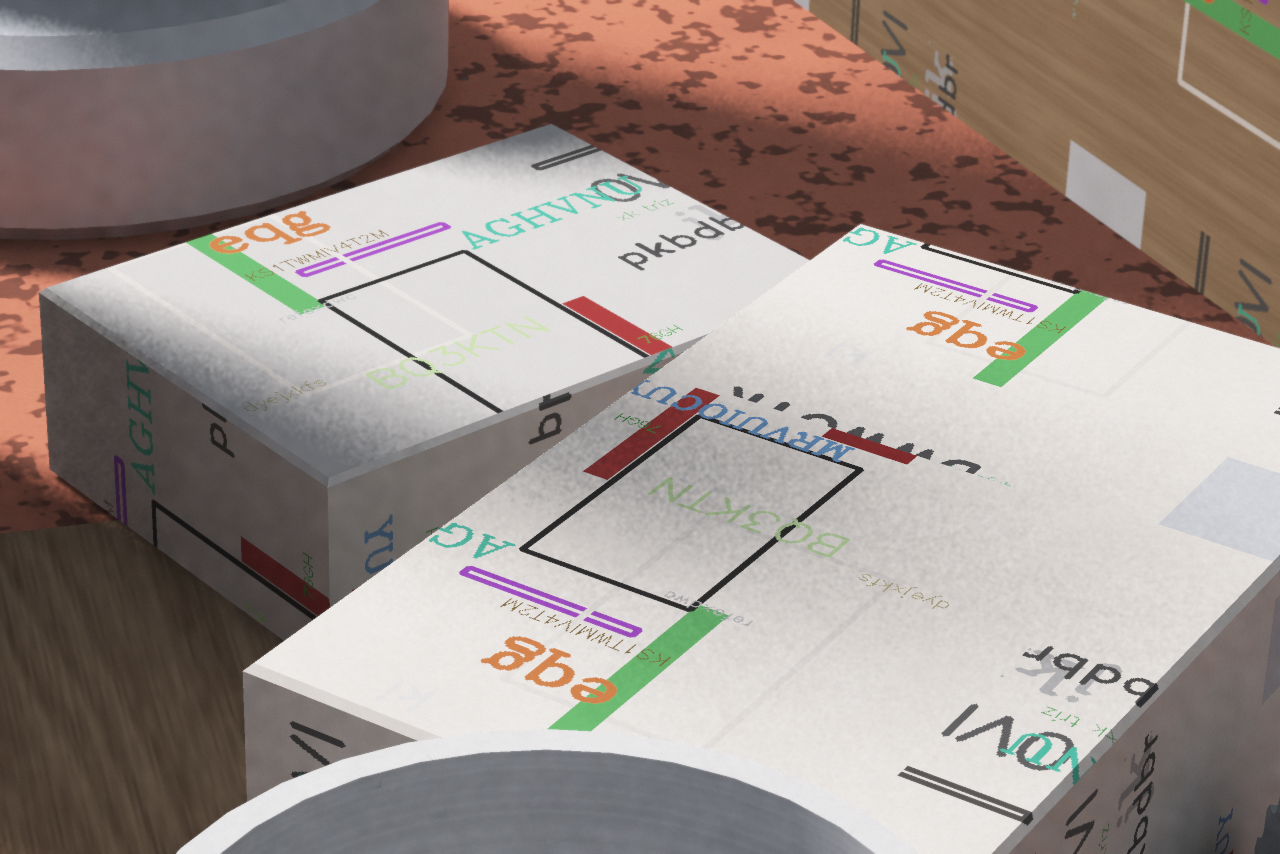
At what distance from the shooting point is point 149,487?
0.49 m

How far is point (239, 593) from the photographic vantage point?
1.577ft

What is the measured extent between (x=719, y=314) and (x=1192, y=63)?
46.6 cm

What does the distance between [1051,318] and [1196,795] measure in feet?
0.23

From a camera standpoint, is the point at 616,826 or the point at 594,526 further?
the point at 594,526

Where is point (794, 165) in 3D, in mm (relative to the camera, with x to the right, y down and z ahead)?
(26, -44, 609)

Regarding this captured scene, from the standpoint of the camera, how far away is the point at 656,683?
1.153ft

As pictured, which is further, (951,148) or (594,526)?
(951,148)

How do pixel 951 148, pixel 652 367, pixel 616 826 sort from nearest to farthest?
1. pixel 616 826
2. pixel 652 367
3. pixel 951 148

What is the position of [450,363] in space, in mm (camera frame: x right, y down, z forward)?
(-25, -8, 482)

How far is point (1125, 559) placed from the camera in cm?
37.4

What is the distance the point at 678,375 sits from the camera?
40.6 cm

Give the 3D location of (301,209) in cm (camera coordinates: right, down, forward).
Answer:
(-4.8, -3.1, 52.2)

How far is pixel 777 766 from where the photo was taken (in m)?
0.34

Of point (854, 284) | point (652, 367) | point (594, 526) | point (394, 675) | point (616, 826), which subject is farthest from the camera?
point (652, 367)

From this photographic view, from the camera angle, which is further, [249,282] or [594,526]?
[249,282]

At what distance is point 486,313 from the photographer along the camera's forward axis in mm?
495

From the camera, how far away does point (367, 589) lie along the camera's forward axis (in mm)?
365

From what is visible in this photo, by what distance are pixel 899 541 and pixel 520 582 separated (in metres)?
0.04

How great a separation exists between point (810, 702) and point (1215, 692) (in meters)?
0.05

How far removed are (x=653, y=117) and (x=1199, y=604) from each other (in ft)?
0.89

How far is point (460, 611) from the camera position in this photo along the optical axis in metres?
0.36

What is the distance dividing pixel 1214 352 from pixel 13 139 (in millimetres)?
224
